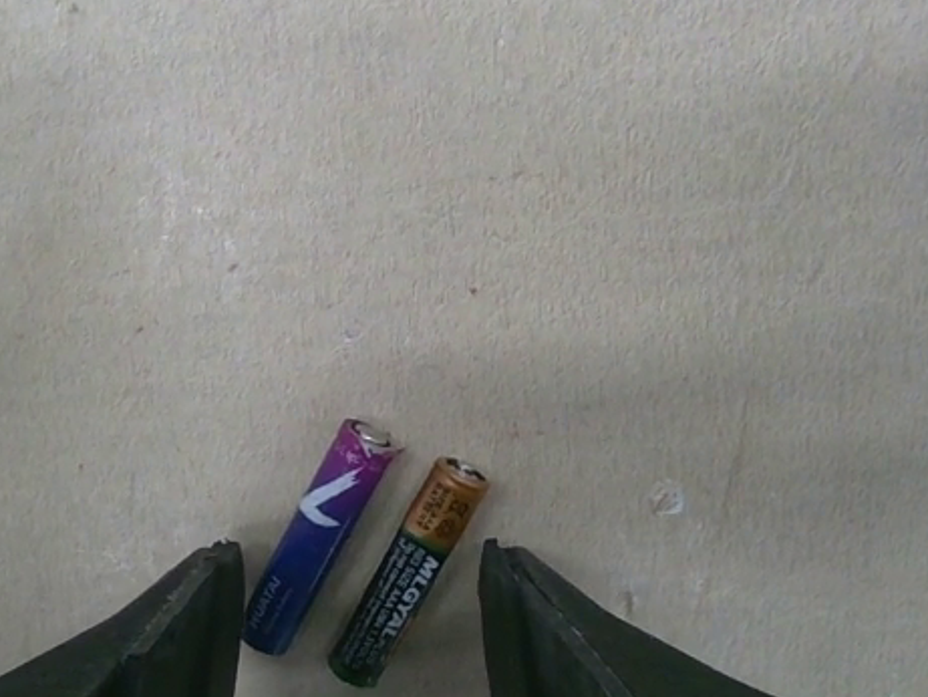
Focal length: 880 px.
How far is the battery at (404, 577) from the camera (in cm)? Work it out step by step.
Actual size ≈ 4.3 cm
Endpoints: (346, 681), (468, 463)
Size in pixels = sqrt((468 - 346)^2 + (681 - 463)^2) = 250 px
Distance from the camera = focal length * actual size / size in pixels = 880 * 4.3 / 250 = 15.1 cm
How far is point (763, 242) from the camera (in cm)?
13.8
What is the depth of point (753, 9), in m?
0.13
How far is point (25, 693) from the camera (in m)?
0.09
